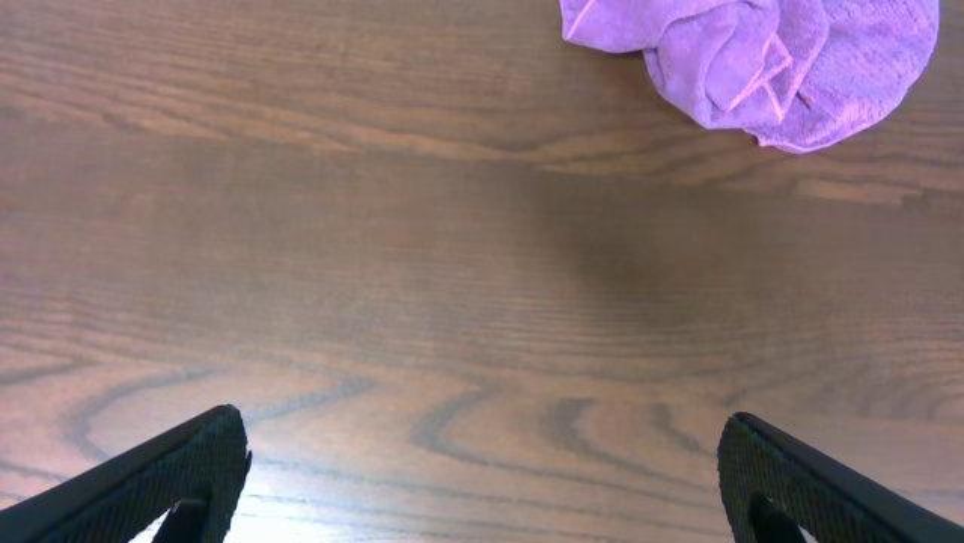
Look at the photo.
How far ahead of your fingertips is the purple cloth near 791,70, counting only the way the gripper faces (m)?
Estimated 0.36 m.
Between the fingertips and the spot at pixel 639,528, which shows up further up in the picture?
The fingertips are further up in the picture.
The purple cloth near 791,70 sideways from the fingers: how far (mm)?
257 mm to the right, roughly.
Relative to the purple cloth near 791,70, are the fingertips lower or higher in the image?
The fingertips are lower in the image.
